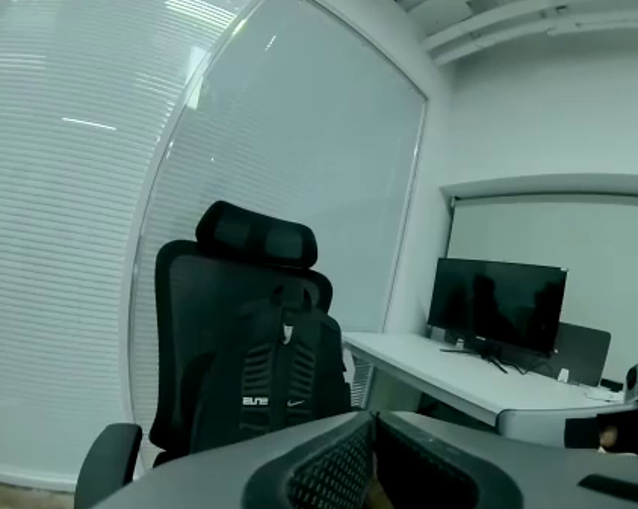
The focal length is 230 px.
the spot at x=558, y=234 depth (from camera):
33.6 inches
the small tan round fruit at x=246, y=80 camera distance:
small tan round fruit not visible
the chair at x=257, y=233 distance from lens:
29.1 inches
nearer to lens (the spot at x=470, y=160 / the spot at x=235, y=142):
the spot at x=235, y=142
